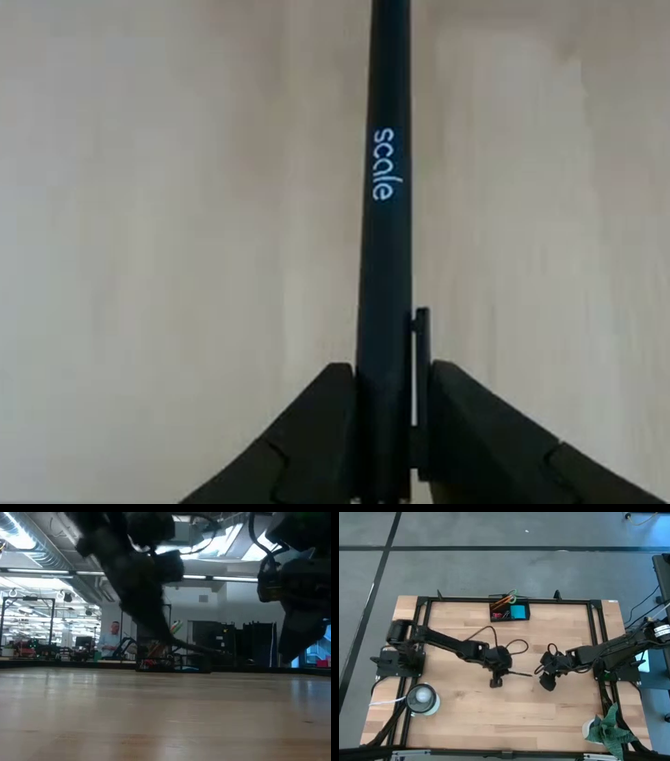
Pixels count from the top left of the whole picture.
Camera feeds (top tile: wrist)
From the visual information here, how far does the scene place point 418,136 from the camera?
0.600 feet

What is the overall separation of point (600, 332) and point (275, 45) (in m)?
0.13

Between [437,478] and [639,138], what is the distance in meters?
0.15

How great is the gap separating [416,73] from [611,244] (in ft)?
0.26

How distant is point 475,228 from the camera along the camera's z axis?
0.575ft

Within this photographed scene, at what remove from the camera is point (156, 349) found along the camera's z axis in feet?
0.51

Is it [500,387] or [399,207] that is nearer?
[399,207]

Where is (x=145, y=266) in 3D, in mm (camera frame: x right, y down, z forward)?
(-51, 4, 162)

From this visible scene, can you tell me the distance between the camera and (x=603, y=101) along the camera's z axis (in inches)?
7.64

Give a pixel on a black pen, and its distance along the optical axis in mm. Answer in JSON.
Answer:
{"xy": [382, 228], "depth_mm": 113}

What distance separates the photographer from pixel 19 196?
0.16 meters

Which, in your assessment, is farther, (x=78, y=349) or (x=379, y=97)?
(x=78, y=349)

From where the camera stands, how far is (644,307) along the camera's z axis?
173mm

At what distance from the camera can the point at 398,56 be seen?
0.13 m

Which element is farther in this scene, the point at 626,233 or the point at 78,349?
the point at 626,233

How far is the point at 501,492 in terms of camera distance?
61 mm

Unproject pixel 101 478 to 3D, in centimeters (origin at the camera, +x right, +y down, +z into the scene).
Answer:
(-5.8, 5.6, 14.3)

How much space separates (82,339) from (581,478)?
0.13m
